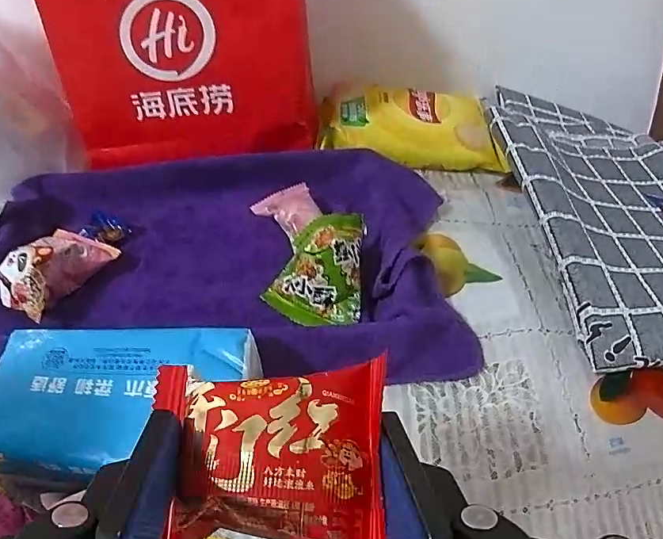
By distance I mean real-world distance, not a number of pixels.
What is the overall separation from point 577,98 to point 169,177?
48.5cm

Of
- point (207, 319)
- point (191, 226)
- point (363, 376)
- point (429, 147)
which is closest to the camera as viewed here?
point (363, 376)

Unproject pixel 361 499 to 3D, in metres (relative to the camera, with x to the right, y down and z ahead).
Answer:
(0.007, 0.048, 0.094)

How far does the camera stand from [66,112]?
45.0 cm

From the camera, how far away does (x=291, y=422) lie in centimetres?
10.2

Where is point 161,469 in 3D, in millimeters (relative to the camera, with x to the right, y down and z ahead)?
(-32, 39, 84)

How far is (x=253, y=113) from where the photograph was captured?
408 mm

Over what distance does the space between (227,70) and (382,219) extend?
0.180m

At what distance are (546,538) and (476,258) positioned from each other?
21.6cm

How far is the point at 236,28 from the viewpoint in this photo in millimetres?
354

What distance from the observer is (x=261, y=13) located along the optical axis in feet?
1.133

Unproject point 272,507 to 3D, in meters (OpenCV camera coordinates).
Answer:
(-0.011, 0.049, 0.091)

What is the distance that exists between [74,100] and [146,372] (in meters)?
0.310

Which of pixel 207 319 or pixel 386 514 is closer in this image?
pixel 386 514

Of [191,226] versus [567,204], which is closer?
[567,204]

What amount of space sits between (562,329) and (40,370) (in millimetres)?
335

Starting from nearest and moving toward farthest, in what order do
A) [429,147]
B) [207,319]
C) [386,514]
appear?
[386,514], [207,319], [429,147]

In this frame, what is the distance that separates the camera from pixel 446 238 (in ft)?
1.263

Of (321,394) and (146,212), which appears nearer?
(321,394)

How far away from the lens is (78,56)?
1.195ft

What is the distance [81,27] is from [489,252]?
0.391m

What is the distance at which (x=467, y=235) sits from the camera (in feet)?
1.279

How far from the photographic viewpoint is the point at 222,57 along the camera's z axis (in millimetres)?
372
